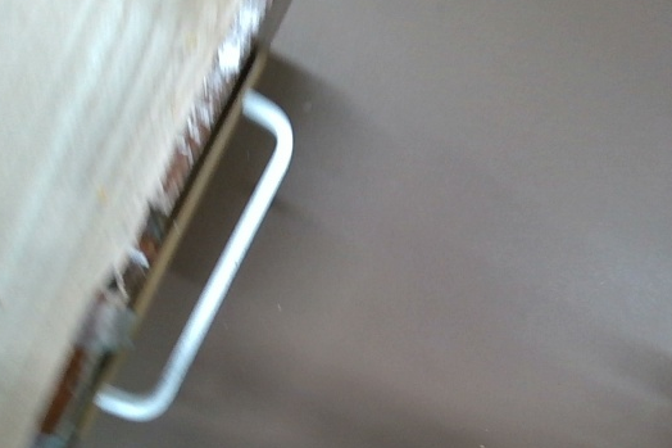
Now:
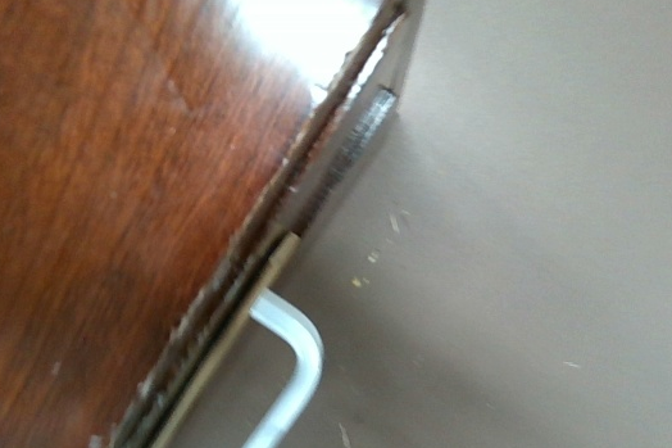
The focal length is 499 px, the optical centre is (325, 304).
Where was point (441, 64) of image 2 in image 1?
out of view
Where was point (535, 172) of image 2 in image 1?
out of view
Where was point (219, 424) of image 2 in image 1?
hidden
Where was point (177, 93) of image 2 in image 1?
out of view
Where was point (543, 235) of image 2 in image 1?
out of view
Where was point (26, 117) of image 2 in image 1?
out of view
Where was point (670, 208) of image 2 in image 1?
out of view
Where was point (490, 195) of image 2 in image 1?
out of view
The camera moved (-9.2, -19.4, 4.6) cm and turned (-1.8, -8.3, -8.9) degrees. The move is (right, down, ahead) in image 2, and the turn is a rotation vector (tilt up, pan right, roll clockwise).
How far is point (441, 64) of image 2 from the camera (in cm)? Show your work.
Match in image 1: out of view, so can't triangulate
Estimated depth ≈ 27.8 cm
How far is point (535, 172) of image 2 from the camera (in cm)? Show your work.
Match in image 1: out of view, so can't triangulate
Estimated depth ≈ 28.6 cm
